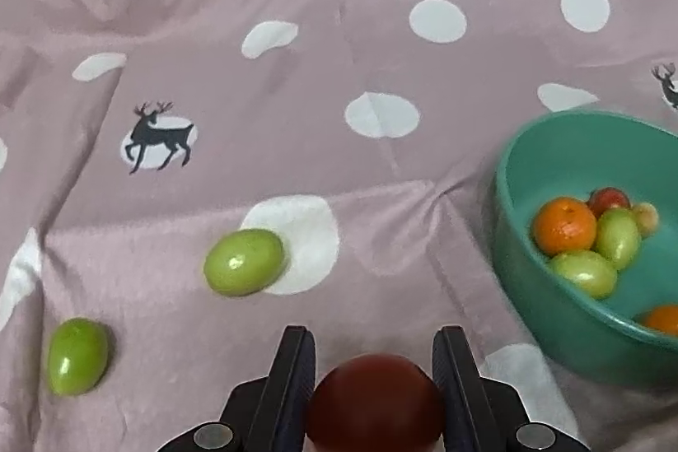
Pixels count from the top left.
To set a cup at the far right of the pair in the image, next to which object should it go, the small dark red tomato @ 377,410 or the green fruit @ 245,262?
the small dark red tomato

From the camera's viewpoint, would 'go right of the small dark red tomato @ 377,410' be a good hint for finding the green fruit @ 245,262?
no

